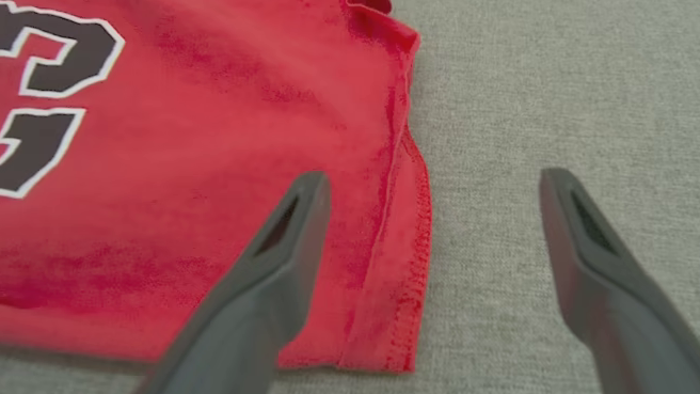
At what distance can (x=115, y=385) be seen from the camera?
157 mm

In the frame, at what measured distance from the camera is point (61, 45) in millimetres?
211

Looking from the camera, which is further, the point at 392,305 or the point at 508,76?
the point at 508,76

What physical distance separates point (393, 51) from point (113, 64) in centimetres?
11.0

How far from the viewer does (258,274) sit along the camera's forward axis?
8.5 cm

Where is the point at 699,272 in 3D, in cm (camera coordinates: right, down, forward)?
(10.9, 2.4, 15.4)

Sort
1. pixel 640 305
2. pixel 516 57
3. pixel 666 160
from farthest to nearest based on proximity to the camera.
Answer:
1. pixel 516 57
2. pixel 666 160
3. pixel 640 305

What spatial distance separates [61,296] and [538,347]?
138 mm

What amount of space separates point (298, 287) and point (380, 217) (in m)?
0.07

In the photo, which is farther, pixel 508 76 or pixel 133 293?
pixel 508 76

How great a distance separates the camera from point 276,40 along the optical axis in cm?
22.0

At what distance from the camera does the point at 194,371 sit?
70 millimetres

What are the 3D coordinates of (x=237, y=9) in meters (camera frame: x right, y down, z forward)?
(-0.050, -0.084, 0.234)

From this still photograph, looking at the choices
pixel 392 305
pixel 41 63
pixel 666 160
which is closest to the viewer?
pixel 392 305

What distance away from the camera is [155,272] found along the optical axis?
0.539 ft

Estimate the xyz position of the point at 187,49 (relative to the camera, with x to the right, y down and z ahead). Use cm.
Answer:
(-6.2, -5.7, 20.7)

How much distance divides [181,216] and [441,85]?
117 mm

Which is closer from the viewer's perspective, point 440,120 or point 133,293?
point 133,293

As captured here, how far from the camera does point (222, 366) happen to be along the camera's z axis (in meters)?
0.07

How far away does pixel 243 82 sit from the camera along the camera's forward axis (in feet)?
0.65

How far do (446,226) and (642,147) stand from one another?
8.6 cm

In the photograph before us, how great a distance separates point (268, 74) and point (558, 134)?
114 mm

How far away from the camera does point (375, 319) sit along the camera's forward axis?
0.14 meters
